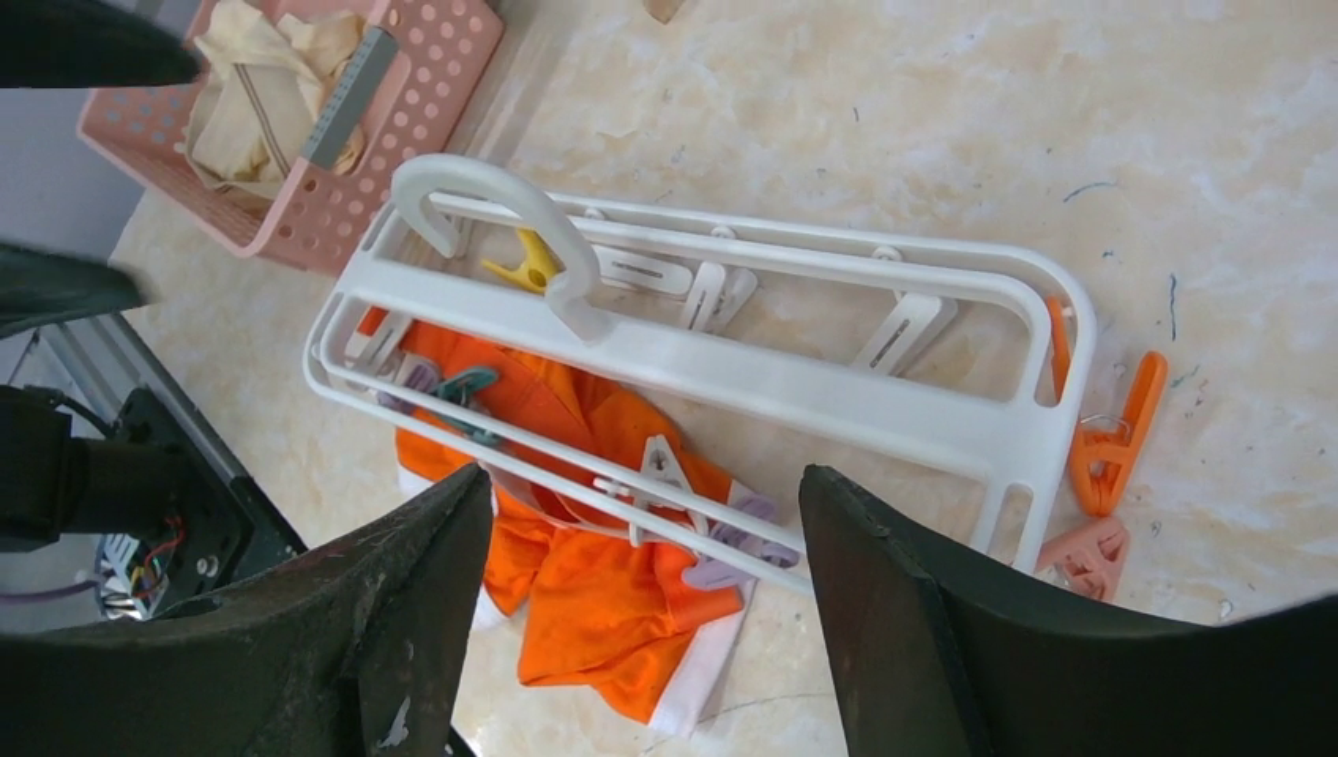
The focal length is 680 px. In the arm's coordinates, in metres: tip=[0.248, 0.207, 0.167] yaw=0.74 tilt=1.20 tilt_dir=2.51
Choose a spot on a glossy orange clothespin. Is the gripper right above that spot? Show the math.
Glossy orange clothespin: at (1103, 453)
Spot straight below the gripper: (821, 527)
Gap right in the image ≈ 0.103 m
Gap up in the image ≈ 0.021 m
Image right, in the arm's axes = (cos(yaw), sin(yaw)) = (cos(0.74), sin(0.74)) = (0.738, 0.674)
Image up, in the arm's axes = (-sin(yaw), cos(yaw)) = (-0.674, 0.738)
Move = gap right × image right + gap up × image up = 0.103 × (0.738, 0.674) + 0.021 × (-0.674, 0.738) = (0.062, 0.085) m
Goal = tip + move = (0.248, 0.207) + (0.062, 0.085) = (0.310, 0.292) m
Distance to move = √(0.062² + 0.085²) = 0.105 m
Lined up (within 0.02 m)? 0.105 ≥ 0.02, so no
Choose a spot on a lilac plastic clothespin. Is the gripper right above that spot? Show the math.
Lilac plastic clothespin: at (699, 579)
Spot straight below the gripper: (821, 527)
Gap right in the image ≈ -0.050 m
Gap up in the image ≈ -0.021 m
Image right, in the arm's axes = (cos(yaw), sin(yaw)) = (cos(0.74), sin(0.74)) = (0.738, 0.674)
Image up, in the arm's axes = (-sin(yaw), cos(yaw)) = (-0.674, 0.738)
Move = gap right × image right + gap up × image up = -0.050 × (0.738, 0.674) + (-0.021) × (-0.674, 0.738) = (-0.023, -0.049) m
Goal = tip + move = (0.248, 0.207) + (-0.023, -0.049) = (0.225, 0.158) m
Distance to move = √((-0.023)² + (-0.049)²) = 0.054 m
Lined up (within 0.02 m)? 0.054 ≥ 0.02, so no
